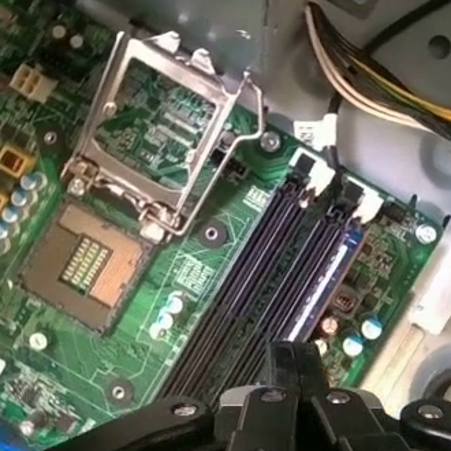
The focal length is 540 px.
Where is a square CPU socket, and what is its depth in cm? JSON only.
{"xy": [85, 264], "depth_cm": 21.7}
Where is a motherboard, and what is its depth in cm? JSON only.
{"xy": [67, 237], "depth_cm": 21.6}
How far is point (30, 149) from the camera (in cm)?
21.6
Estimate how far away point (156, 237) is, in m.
0.22
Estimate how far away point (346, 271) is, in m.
0.20
